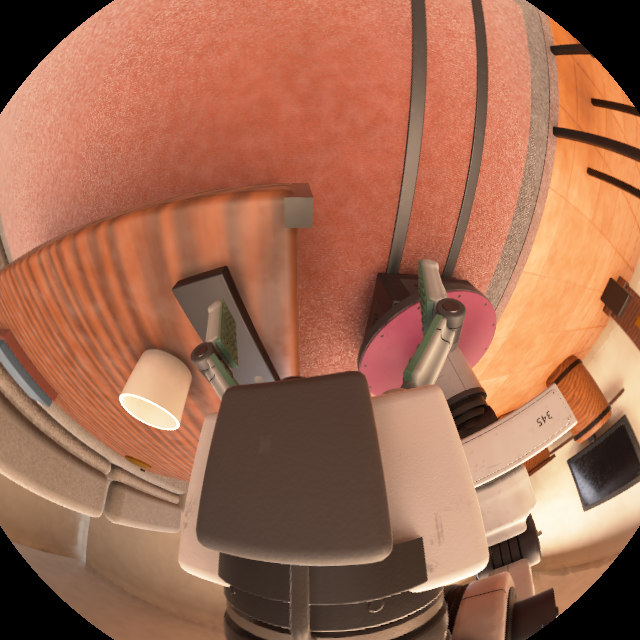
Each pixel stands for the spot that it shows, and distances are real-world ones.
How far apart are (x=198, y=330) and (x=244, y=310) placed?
0.186 feet

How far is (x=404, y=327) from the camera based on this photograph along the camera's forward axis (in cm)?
53.9

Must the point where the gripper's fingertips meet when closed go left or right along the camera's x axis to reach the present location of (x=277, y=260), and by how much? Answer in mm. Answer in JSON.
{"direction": "left", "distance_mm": 39}

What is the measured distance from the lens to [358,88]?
1.142ft

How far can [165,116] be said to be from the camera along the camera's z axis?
0.327 m

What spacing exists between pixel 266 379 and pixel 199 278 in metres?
0.151

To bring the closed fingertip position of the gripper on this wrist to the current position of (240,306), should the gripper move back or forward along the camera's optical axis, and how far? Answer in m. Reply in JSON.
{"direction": "forward", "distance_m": 0.056}

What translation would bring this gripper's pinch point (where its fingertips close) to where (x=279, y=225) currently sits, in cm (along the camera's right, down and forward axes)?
(-3.4, -6.0, 2.2)

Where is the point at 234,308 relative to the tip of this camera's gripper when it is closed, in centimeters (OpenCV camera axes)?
(-8.1, 0.8, 4.9)

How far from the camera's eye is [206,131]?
0.386 m

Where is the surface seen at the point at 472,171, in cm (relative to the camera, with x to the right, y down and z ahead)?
(45.3, -44.1, 47.4)

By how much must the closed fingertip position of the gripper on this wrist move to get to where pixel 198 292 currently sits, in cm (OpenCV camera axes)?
(-11.3, -0.6, 3.4)

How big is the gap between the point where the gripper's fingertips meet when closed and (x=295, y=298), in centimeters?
8.0

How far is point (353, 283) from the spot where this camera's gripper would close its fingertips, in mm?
574

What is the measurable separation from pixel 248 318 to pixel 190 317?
0.062 m

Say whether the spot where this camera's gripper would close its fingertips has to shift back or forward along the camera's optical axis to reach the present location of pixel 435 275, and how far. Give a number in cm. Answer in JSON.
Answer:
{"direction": "back", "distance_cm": 3.4}

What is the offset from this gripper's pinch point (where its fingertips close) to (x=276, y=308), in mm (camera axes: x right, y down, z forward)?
(-45, 8, 75)

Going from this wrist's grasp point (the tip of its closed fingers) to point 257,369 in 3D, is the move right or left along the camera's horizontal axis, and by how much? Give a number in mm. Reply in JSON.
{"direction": "left", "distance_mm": 76}

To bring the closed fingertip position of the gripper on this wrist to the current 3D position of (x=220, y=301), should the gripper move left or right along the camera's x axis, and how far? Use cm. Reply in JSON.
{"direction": "left", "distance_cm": 7.2}

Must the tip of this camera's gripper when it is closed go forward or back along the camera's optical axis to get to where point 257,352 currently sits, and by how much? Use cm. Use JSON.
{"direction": "forward", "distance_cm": 8.8}
